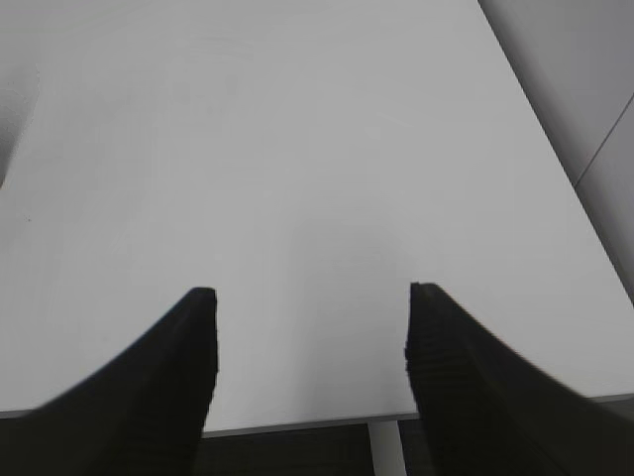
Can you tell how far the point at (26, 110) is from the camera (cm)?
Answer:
49.2 cm
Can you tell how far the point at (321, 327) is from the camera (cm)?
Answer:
37.0 cm
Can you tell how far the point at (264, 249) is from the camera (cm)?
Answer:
40.8 cm
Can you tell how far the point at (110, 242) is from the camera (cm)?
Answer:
40.7 cm
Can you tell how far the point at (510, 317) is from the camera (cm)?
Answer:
37.9 cm
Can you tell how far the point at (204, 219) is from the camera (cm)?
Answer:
42.4 cm
